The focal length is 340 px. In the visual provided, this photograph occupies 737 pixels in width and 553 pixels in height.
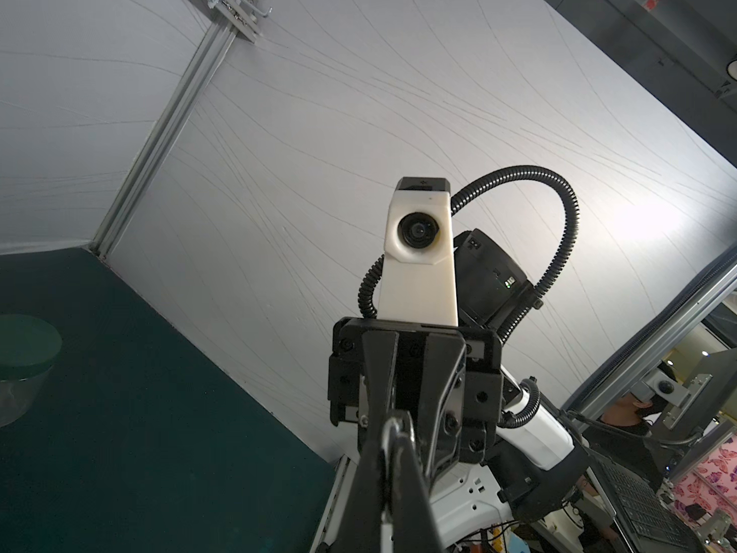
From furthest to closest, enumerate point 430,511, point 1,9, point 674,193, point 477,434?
1. point 674,193
2. point 1,9
3. point 477,434
4. point 430,511

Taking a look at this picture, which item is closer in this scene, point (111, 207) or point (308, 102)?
point (308, 102)

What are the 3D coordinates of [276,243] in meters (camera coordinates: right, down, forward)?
(-0.202, -0.070, 0.757)

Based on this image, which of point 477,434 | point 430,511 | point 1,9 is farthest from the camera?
point 1,9

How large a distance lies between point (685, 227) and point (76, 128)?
1.11 meters

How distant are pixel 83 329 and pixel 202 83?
50.3cm

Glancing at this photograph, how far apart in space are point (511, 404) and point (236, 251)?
63.1 cm

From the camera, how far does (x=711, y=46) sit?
5.668ft

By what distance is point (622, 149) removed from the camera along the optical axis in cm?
60.7

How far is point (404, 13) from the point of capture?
2.107ft

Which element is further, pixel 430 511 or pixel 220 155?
pixel 220 155

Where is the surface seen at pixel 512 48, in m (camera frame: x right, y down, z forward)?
(0.270, -0.398, 0.616)

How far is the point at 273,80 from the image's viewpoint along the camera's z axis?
0.71 metres

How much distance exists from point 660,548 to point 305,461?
26.01 inches

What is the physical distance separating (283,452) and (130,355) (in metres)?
0.33

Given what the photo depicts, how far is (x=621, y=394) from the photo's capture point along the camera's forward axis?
65.0cm

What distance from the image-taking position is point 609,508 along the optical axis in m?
0.57

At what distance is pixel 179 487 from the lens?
0.53 m

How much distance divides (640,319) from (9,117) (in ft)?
3.63

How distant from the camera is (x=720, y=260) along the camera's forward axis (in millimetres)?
599

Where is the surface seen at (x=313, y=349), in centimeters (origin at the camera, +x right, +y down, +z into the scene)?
(-12.4, 15.2, 77.8)

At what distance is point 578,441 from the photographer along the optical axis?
1.419ft
